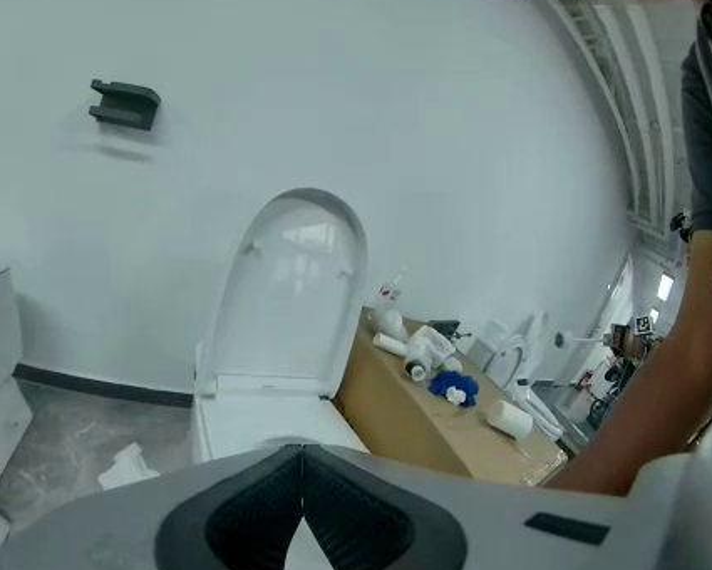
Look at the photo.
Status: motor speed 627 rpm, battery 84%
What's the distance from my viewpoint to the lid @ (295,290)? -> 23.7 in
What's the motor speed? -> 627 rpm
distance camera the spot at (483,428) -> 22.9 in
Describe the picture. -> A wrist or gripper camera view shows a white toilet with its lid up against a pale wall, beside a cardboard box topped with bottles and other items, with a person's arm at the right.
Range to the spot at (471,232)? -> 43.5 in
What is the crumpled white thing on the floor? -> Probably a piece of paper or tissue
